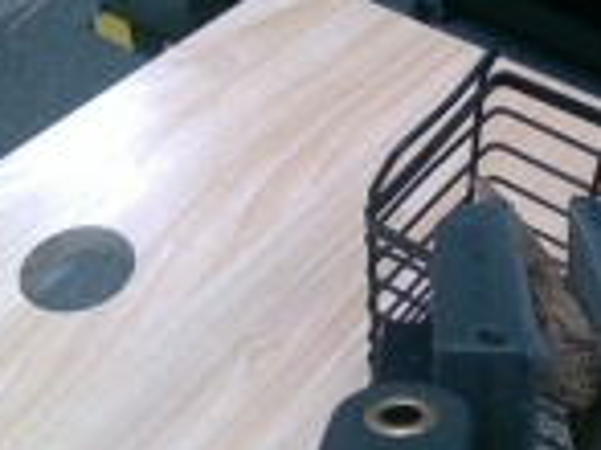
whether pixel (10, 198) is farther from the viewer than pixel (570, 75)
A: No
B: Yes
-> A
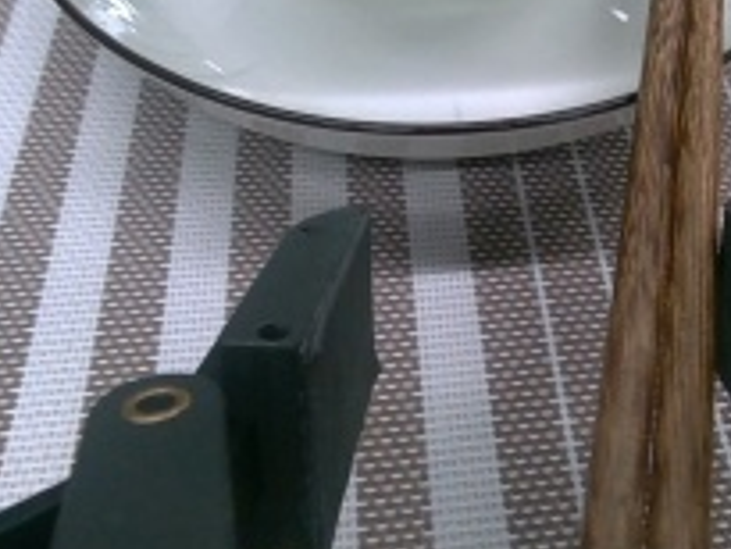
whether the white plate @ (251, 26) is farther from the viewer than pixel (543, 212)
A: No
B: Yes
-> B
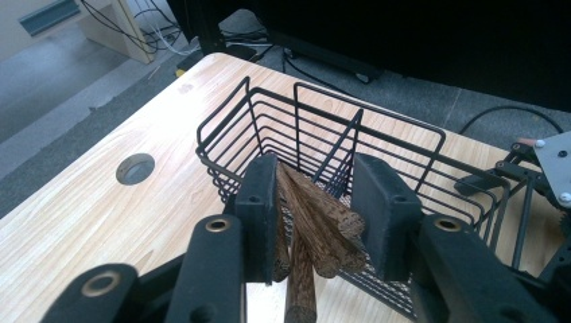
whether pixel (144, 58) is farther from the viewer than pixel (321, 146)
A: Yes
B: No
-> A
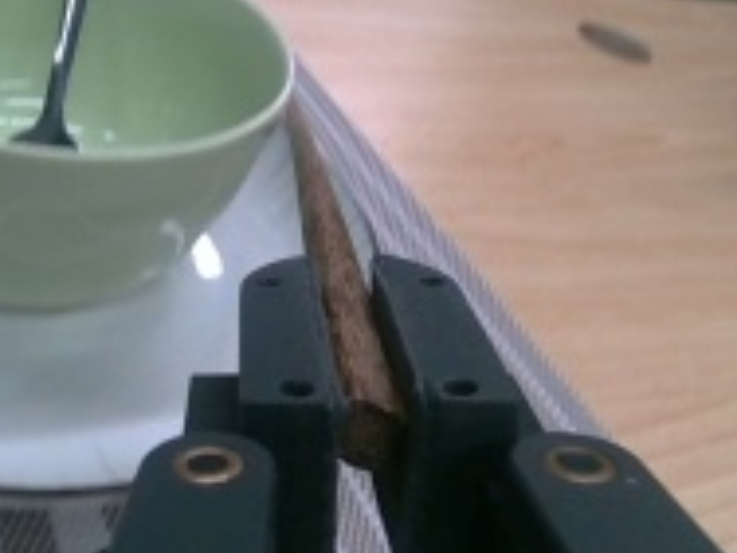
whether pixel (731, 131) is farther from the viewer than the bowl @ (13, 107)
A: No
B: Yes
-> B
